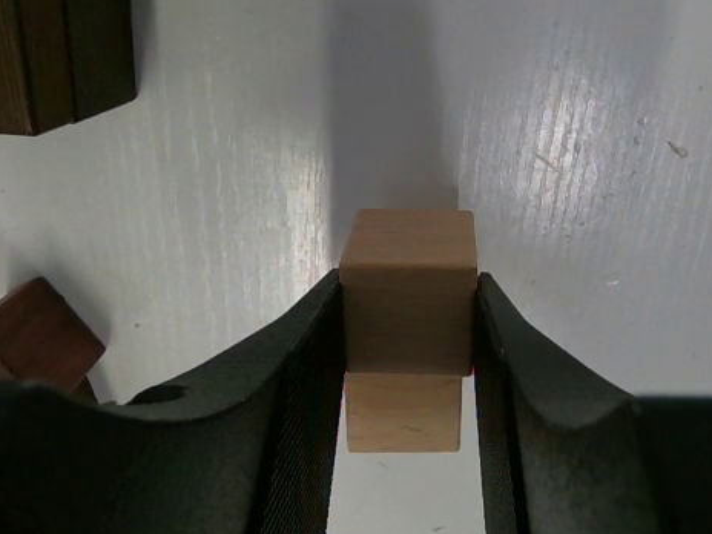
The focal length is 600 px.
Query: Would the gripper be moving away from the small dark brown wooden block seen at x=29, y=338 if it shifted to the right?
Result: yes
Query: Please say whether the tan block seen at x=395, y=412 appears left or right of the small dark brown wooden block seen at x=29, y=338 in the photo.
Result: right
